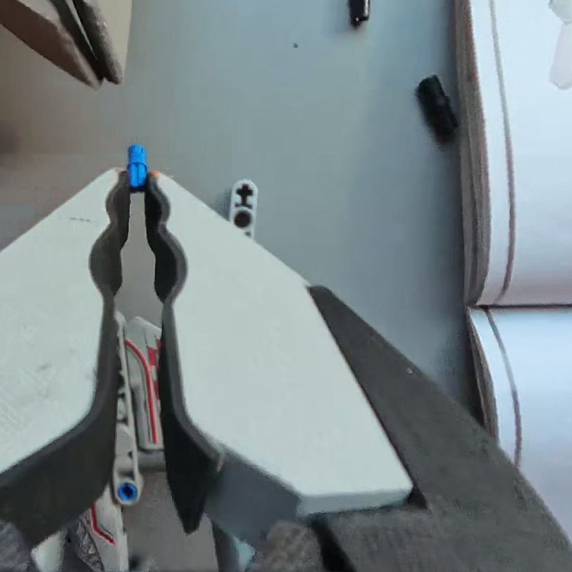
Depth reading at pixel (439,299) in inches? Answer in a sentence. Pixel (439,299) has a depth from the camera of 7 inches.
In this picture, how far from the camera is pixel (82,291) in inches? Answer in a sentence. The camera is separated from pixel (82,291) by 3 inches.
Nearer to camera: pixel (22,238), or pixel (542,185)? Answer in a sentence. Checking pixel (22,238) against pixel (542,185), the one with less depth is pixel (22,238).
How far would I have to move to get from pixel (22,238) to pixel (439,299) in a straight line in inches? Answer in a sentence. The 3D distance between pixel (22,238) and pixel (439,299) comes to 5 inches.
